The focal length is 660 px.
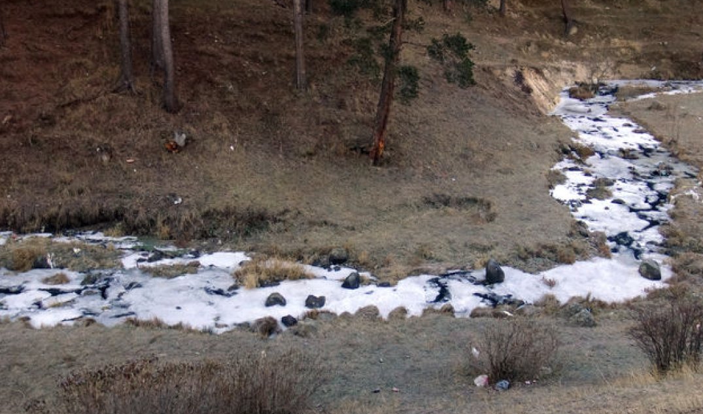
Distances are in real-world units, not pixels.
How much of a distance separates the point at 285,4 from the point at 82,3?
947 centimetres

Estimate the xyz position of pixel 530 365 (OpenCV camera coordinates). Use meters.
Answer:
(2.36, 2.08, 8.64)

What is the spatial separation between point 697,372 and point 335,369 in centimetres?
479

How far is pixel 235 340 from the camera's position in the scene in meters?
10.9

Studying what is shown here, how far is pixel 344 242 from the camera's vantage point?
15.4 m

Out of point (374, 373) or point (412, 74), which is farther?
point (412, 74)

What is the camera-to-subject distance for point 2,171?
17805 mm

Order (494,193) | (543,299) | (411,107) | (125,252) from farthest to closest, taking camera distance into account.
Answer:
(411,107)
(494,193)
(125,252)
(543,299)

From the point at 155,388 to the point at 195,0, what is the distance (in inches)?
884

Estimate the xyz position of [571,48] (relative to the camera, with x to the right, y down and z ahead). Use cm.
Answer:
(1328, -956, 3912)

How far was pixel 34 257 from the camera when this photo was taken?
14.5 metres

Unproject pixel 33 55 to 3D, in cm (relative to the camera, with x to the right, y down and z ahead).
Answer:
(-1028, -489, 2158)

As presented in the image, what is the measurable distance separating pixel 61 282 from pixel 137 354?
4234 millimetres

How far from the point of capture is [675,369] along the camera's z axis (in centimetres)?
797

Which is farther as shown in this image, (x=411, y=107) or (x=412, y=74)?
(x=411, y=107)

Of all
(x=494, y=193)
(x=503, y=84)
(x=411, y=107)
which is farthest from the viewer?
(x=503, y=84)

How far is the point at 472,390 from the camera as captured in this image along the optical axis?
850cm

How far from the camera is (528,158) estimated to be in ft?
70.8

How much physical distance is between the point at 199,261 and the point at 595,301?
837 centimetres

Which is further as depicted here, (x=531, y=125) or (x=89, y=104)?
(x=531, y=125)

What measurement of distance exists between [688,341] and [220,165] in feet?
44.0

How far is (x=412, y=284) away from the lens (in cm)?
1350

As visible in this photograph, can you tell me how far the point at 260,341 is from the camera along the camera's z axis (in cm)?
1083
